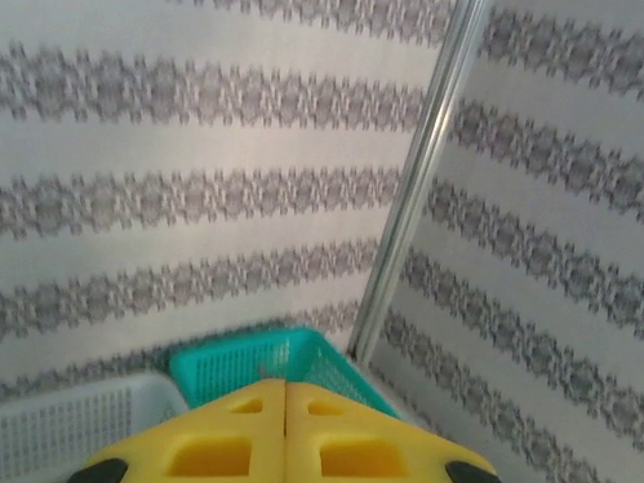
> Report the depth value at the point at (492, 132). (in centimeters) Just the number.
78.1
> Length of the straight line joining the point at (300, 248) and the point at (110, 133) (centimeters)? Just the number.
36.4
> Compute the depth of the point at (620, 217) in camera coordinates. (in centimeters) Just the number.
66.6
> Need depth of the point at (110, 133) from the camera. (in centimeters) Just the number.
53.9
